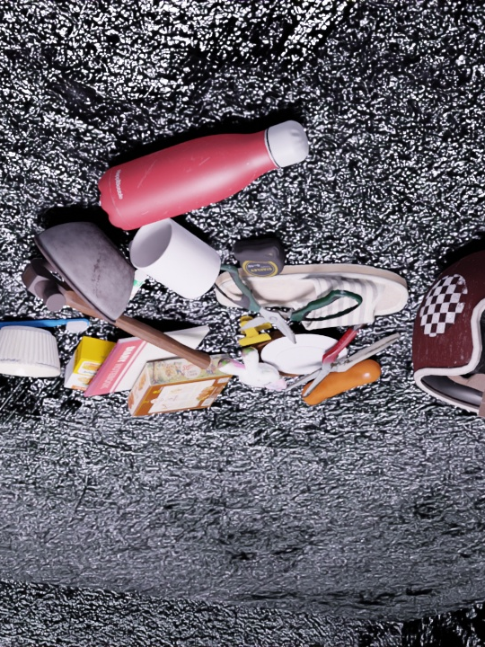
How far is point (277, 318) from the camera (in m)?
1.107
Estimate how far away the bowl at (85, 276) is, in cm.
102.8
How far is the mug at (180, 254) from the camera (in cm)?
105.8
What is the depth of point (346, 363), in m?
1.270
